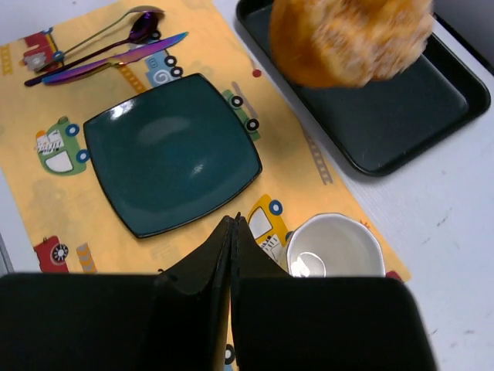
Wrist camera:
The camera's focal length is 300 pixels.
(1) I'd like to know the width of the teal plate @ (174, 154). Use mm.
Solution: Around 185 mm
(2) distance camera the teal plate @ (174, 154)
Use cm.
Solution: Around 37.2 cm
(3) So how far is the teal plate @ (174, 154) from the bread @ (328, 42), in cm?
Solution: Around 22.2 cm
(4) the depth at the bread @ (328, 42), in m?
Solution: Around 0.223 m
